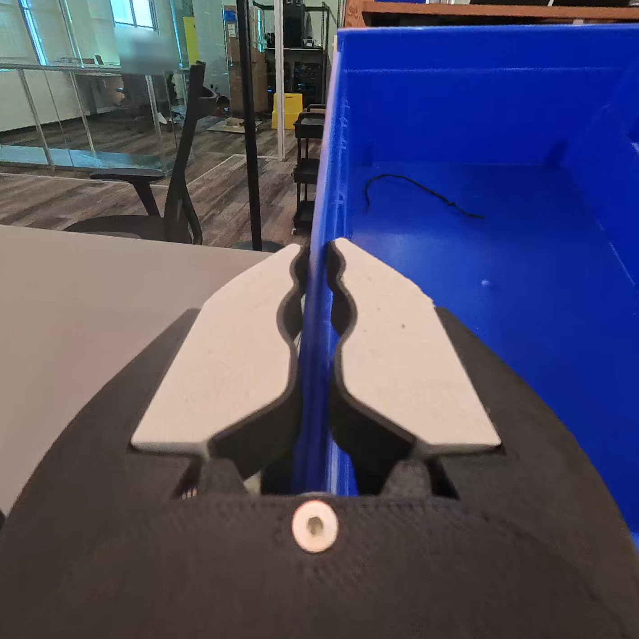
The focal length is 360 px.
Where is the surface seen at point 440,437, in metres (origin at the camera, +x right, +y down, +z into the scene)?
(0.021, 0.020, 0.067)

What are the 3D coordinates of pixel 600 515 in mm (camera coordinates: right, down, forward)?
(42, 28, 58)

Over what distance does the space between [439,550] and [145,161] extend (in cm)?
417.1

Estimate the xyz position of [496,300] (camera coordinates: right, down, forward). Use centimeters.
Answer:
(11.3, -1.5, 23.4)

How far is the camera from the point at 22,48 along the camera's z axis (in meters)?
4.333

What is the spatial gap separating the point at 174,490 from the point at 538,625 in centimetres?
5.0

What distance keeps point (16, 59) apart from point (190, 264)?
609.8cm

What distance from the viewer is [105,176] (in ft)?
4.069

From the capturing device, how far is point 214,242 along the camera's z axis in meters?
2.212

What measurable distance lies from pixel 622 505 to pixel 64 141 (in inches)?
211.75

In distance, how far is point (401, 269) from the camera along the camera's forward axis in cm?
24.9

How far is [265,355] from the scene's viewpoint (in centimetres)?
8.2

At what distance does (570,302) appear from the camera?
231 mm

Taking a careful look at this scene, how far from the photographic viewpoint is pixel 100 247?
70.1cm

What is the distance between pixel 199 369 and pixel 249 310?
21mm

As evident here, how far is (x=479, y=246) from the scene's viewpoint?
257 millimetres

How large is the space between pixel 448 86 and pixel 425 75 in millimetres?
20

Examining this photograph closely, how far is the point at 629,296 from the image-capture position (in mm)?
230
